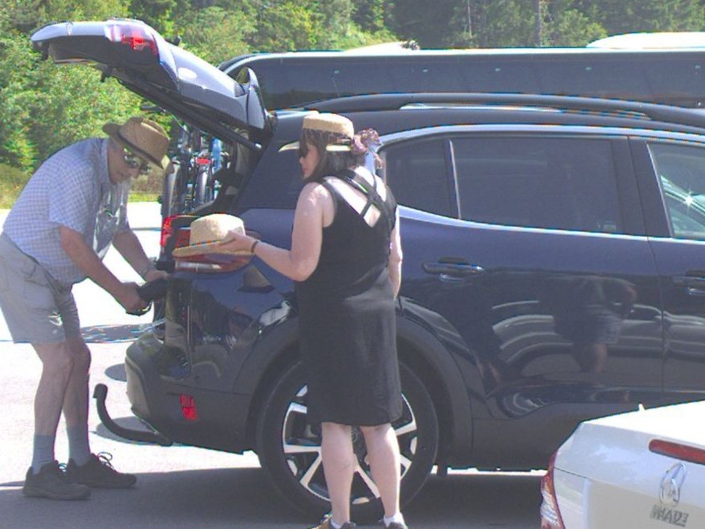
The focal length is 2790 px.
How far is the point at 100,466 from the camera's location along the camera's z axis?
11.8 metres

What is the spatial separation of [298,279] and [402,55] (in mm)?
43828

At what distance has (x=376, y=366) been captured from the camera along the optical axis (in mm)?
9990

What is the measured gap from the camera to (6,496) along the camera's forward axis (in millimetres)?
11751

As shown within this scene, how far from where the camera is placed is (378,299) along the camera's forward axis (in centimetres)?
997

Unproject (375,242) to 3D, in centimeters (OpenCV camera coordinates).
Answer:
(8, -8, 993)

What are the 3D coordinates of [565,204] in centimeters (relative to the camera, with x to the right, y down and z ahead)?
(91, -25, 1195)

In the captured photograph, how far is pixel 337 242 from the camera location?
32.5 ft

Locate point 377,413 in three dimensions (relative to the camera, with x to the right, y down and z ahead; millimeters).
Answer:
(91, 531, 10005)

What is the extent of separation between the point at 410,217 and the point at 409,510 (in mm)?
1062

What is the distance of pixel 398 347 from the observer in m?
10.0

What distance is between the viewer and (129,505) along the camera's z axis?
452 inches

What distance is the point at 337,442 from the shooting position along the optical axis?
10.00 metres

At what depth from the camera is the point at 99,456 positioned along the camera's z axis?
11817mm
